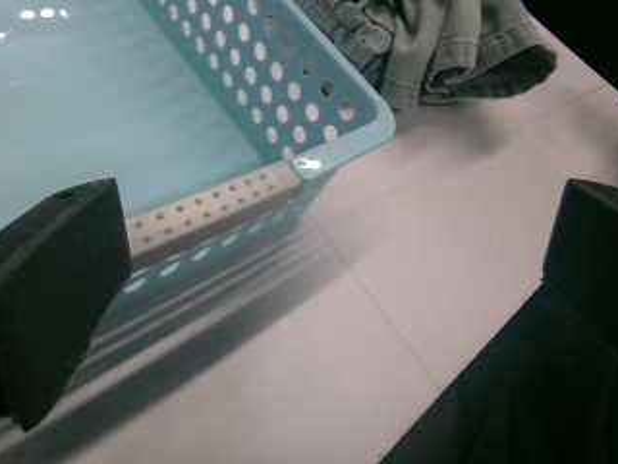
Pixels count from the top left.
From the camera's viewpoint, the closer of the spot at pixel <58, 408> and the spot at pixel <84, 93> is the spot at pixel <58, 408>.
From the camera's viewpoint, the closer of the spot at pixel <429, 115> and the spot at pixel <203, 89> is the spot at pixel <203, 89>.
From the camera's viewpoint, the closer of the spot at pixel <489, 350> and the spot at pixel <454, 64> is the spot at pixel <489, 350>.
